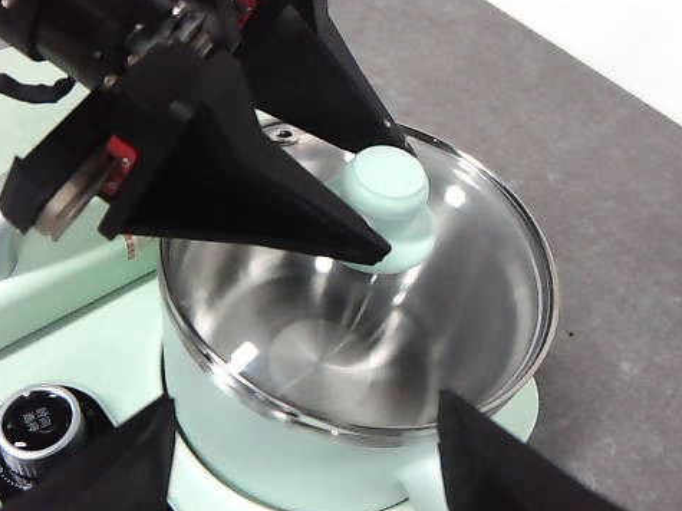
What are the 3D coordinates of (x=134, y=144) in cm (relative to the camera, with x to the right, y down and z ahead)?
(-5.1, -2.7, 15.7)

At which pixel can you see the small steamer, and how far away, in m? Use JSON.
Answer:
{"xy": [267, 455], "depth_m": 0.239}

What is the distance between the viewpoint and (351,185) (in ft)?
0.738

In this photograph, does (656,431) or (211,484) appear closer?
(211,484)

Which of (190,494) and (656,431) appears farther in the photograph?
(656,431)

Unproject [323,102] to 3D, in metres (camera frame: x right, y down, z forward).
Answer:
(-0.007, -0.058, 0.247)

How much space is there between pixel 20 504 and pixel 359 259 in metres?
0.140

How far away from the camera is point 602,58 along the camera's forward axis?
65.9 cm

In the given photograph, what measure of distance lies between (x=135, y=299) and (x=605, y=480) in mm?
281

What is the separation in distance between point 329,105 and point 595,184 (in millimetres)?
371

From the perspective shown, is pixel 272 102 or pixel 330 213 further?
pixel 272 102

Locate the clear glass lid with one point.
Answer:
(488,283)

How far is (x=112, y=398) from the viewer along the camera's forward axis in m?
0.291

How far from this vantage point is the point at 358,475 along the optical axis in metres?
0.239

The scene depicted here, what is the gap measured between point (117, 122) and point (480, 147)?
439 mm

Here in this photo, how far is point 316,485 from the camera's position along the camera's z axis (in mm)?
250

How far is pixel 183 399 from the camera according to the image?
0.865 ft

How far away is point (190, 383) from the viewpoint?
24.1cm

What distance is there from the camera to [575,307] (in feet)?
1.505
